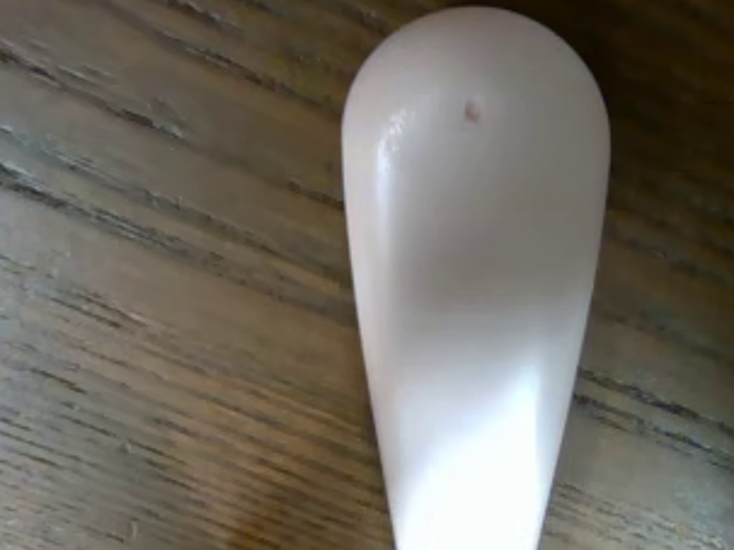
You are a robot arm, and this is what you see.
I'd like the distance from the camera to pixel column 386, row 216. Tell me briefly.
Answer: 7.1 centimetres from the camera.
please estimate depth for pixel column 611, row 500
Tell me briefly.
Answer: 8.5 centimetres.
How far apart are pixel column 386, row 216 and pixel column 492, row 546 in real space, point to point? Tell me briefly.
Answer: Somewhere around 4.1 centimetres.
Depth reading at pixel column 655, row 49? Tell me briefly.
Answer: Roughly 6.5 centimetres from the viewpoint.
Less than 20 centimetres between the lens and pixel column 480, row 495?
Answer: Yes.
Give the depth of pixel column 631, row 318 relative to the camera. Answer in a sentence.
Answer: It's roughly 7.5 centimetres from the lens.
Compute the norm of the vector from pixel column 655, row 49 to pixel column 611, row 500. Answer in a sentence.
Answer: I'd say 4.9 centimetres.
